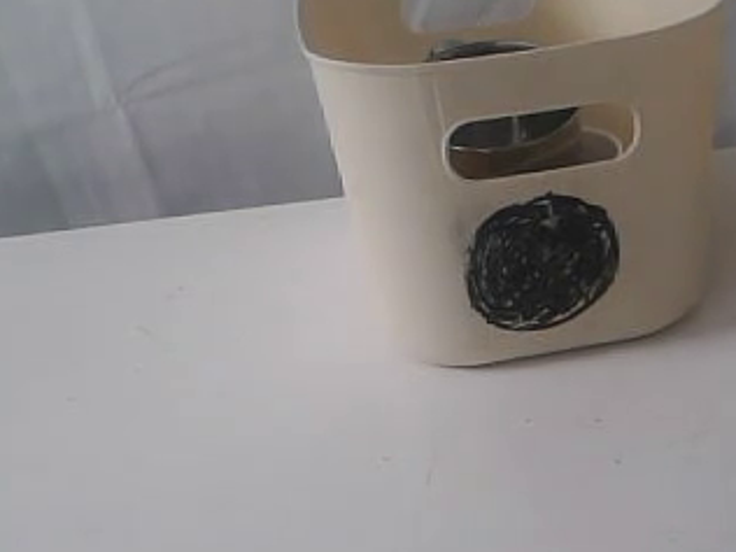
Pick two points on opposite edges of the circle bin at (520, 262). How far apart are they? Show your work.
Physical size: about 15.8 cm
Opposite edges: (339, 166), (713, 114)
Size in the image = sqrt((713 - 339)^2 + (166 - 114)^2) = 378 px
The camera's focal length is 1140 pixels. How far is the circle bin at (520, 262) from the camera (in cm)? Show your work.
Depth = focal length * physical size / size in the image = 1140 * 15.8 / 378 = 47.7 cm
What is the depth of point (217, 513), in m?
0.452
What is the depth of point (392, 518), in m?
0.438
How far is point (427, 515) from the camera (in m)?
0.436
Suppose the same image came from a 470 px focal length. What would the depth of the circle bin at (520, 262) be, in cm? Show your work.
Depth = focal length * physical size / size in the image = 470 * 15.8 / 378 = 19.6 cm
